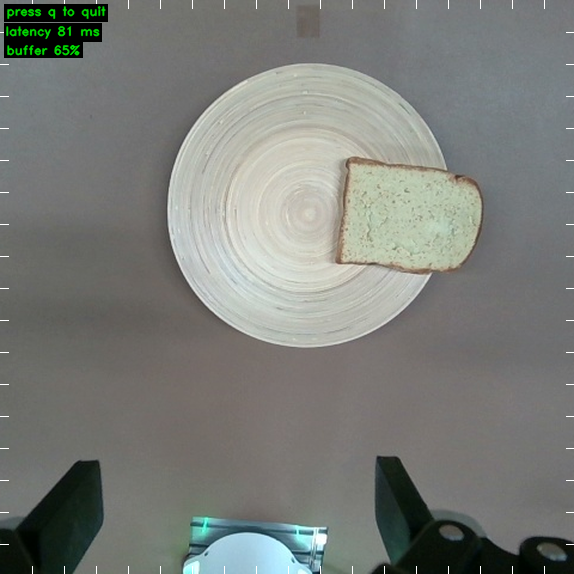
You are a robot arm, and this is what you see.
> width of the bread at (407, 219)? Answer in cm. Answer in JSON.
{"value_cm": 14.1}
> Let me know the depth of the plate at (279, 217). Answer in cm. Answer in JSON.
{"value_cm": 52.6}
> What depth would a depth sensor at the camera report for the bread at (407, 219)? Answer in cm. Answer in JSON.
{"value_cm": 48.5}
